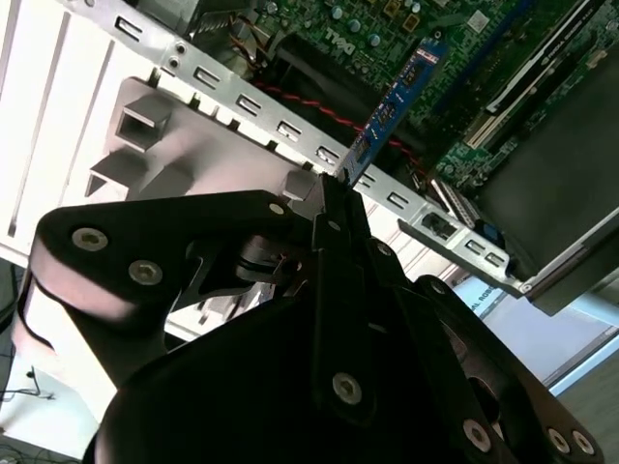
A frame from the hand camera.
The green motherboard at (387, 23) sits 296 mm from the camera.
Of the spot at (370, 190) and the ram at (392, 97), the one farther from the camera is the spot at (370, 190).
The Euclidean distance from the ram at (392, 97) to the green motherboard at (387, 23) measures 186 mm.
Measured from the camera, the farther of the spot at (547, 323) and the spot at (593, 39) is the spot at (547, 323).
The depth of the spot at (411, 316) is 92 mm.
